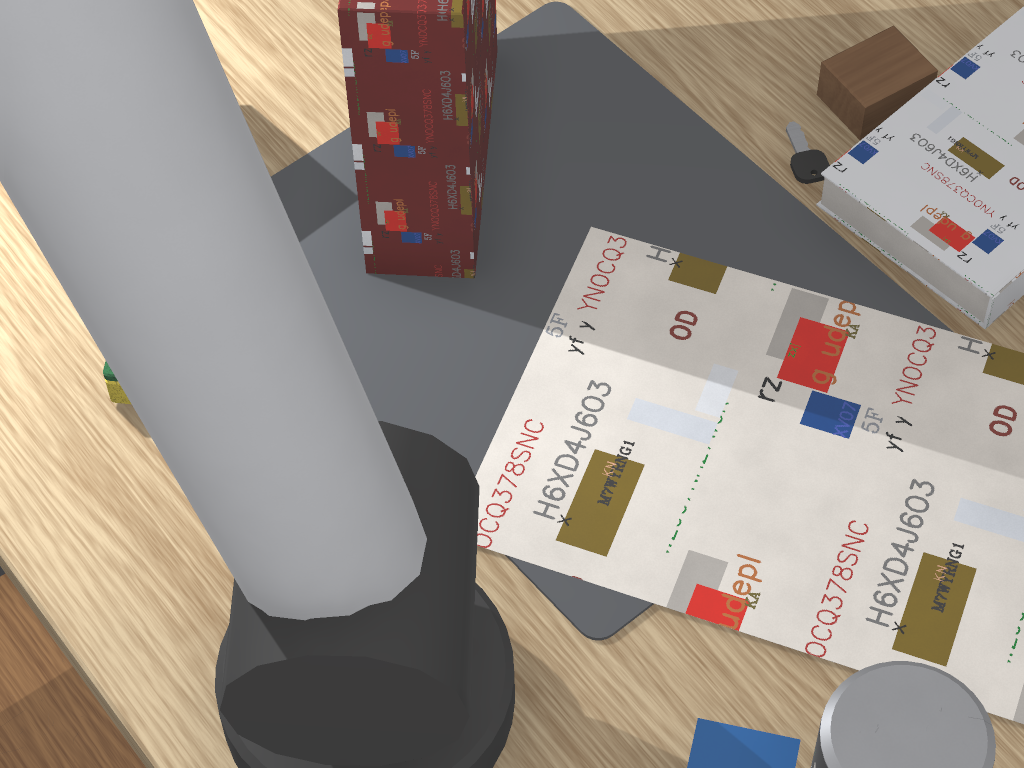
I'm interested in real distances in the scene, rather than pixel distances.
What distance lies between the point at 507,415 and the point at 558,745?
0.616ft

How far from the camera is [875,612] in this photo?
113.3 centimetres

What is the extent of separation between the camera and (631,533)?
1160 millimetres

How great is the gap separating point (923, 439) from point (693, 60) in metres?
0.285

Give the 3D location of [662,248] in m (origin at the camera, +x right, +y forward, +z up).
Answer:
(0.082, 1.262, 0.074)

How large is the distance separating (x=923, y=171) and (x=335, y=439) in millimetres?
493

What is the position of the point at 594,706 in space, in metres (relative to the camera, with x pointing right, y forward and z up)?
(0.039, 1.110, -0.154)

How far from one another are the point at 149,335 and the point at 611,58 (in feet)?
1.966

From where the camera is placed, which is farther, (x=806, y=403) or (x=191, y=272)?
(x=806, y=403)

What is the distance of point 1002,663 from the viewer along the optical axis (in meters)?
1.116

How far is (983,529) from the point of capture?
1159 millimetres

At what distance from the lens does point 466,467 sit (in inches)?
40.82

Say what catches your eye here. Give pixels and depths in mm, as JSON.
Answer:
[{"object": "box", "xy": [419, 128], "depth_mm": 1152}, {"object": "book", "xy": [948, 180], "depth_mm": 1254}]

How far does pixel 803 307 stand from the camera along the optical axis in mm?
1238

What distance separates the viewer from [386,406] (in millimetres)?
1206

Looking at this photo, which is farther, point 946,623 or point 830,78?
point 830,78

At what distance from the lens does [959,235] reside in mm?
1232

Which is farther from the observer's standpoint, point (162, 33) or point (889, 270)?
point (889, 270)
